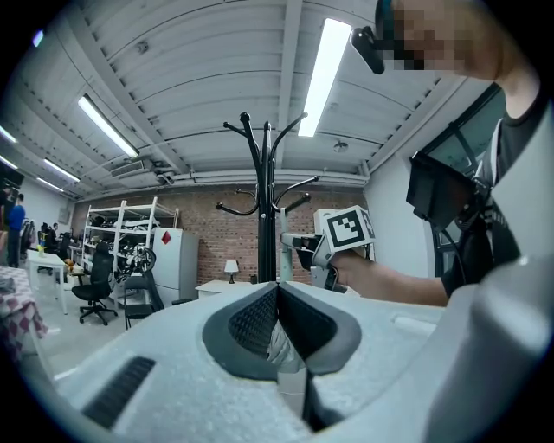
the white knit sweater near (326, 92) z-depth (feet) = No white knit sweater in view.
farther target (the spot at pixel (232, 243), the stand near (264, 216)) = spot at pixel (232, 243)
